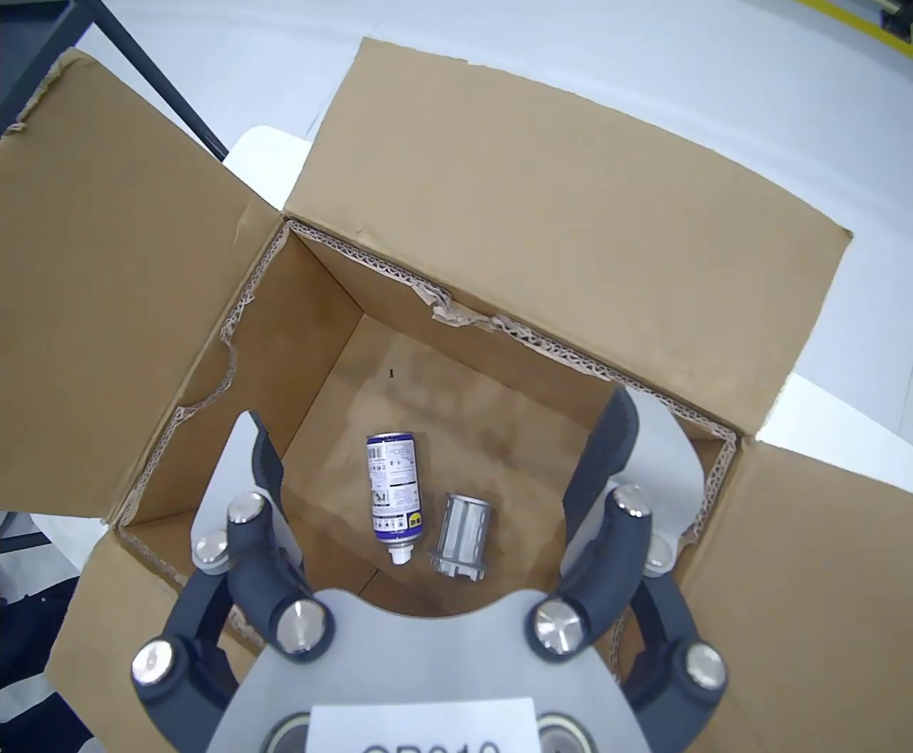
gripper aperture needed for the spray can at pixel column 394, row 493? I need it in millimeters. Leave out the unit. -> 44
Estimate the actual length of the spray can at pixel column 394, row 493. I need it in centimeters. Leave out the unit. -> 11.4
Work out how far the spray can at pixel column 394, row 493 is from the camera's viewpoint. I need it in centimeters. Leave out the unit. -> 30.1
